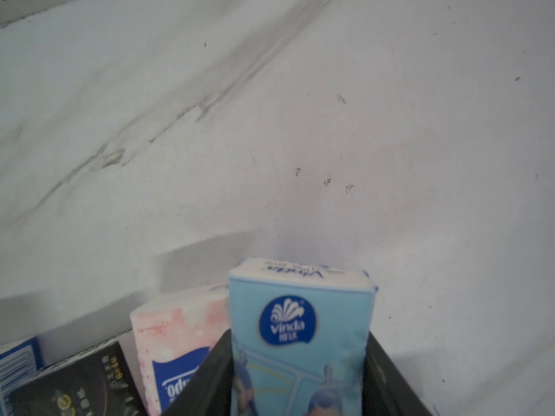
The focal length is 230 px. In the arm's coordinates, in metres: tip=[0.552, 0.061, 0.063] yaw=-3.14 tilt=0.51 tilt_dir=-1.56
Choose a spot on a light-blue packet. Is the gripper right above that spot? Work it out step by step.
Light-blue packet: at (297, 324)
Spot straight below the gripper: (299, 341)
Gap right in the picture ≈ 0.000 m
Gap up in the picture ≈ 0.016 m
Picture right, in the arm's axes = (cos(yaw), sin(yaw)) = (cos(-3.14), sin(-3.14)) = (-1.000, -0.002)
Picture up, in the arm's axes = (-sin(yaw), cos(yaw)) = (0.002, -1.000)
Move = gap right · picture right + gap up · picture up = 0.000 · (-1.000, -0.002) + 0.016 · (0.002, -1.000) = (0.000, -0.016) m
Goal = tip + move = (0.552, 0.061) + (0.000, -0.016) = (0.552, 0.045) m
Distance to move = √(0.000² + (-0.016)²) = 0.016 m
Lined up (within 0.02 m)? 0.016 < 0.02, so yes
